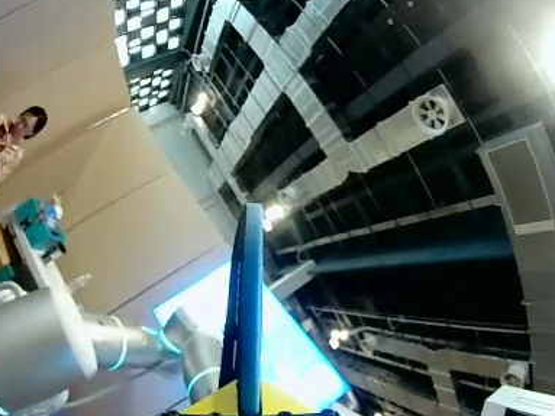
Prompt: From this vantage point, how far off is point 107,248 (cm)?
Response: Approx. 201.3 cm.

